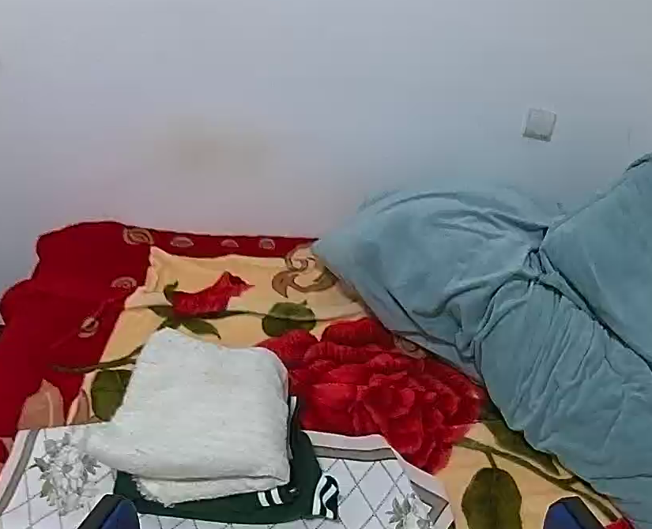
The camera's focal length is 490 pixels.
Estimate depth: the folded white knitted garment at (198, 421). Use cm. Approx. 66.5cm
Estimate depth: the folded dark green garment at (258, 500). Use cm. Approx. 65.5cm
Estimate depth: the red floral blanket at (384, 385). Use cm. Approx. 92.1cm
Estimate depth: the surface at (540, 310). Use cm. Approx. 83.4cm
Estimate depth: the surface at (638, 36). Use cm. Approx. 98.6cm
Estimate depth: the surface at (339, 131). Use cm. Approx. 118.8cm
